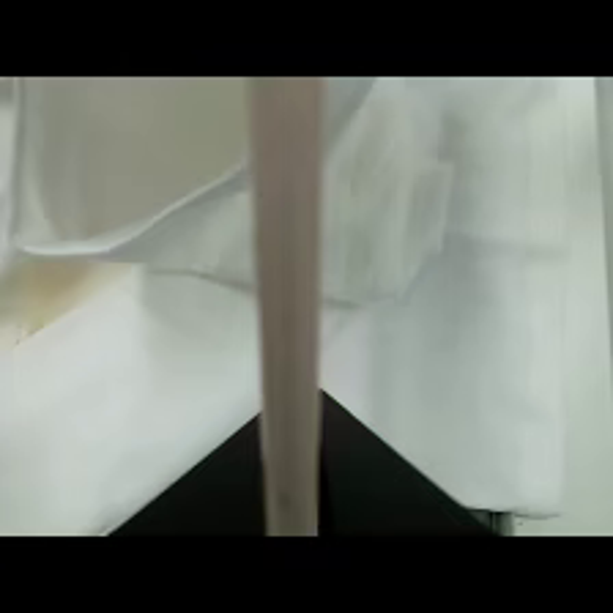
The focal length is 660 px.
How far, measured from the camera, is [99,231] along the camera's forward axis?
0.273 meters

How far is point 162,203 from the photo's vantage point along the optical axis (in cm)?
28.1

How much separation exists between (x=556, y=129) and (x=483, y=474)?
18.0 centimetres

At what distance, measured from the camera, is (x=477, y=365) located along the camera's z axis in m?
0.316

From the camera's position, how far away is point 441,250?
316mm

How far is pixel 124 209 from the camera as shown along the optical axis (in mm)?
277

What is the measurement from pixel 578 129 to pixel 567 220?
0.161 ft

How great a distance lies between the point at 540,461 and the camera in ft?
1.048

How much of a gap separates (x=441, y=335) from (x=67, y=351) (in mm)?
169

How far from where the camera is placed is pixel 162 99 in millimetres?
284

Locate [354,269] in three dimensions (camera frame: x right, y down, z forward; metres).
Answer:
(0.031, -0.022, 0.303)

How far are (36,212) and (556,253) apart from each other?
248mm

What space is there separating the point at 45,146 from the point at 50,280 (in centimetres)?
5.5

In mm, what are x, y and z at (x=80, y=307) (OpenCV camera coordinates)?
(-84, -4, 268)

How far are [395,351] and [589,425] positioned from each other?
11.1 centimetres

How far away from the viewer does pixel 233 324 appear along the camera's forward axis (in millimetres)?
282

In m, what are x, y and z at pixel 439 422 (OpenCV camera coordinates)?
(0.072, 0.050, 0.308)

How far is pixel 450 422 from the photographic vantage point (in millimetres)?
309
